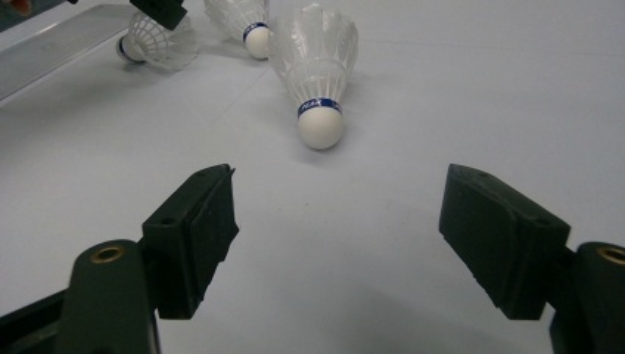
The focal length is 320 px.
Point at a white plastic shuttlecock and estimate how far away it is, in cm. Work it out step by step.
Pixel: (155, 46)
Edges: (122, 37), (196, 45)
Apparent size = √((196 - 122)² + (45 - 37)²) = 74 px
Physical size ≈ 6.5 cm
Distance from the camera = focal length × physical size / apparent size = 320 × 6.5 / 74 = 28.1 cm
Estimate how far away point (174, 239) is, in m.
0.064
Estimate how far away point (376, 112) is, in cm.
20.5
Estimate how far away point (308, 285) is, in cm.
13.5
